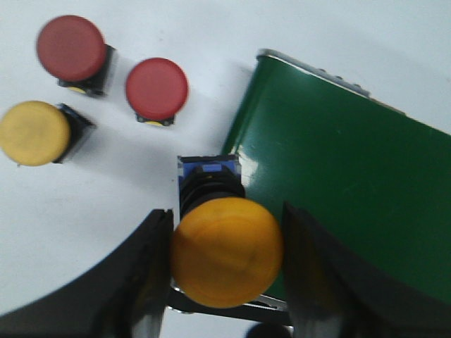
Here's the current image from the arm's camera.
For a narrow frame that holds only half the photo, right or left, which half should go in so the red button at x=71, y=48 is excluded?
=> right
Which side edge, right or left, could the red button at x=71, y=48 reach with the shorter sideways trip?
=> left
If I add a logo on one half, which half keeps it off the yellow button at x=35, y=130, right or left?
=> right
